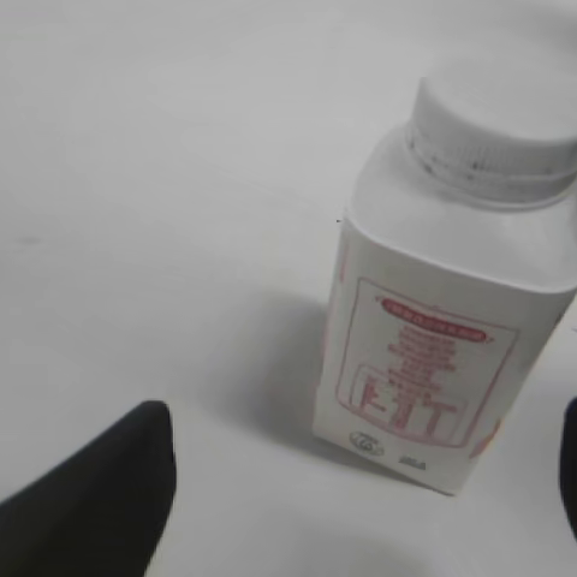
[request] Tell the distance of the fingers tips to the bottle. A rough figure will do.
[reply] 4 centimetres
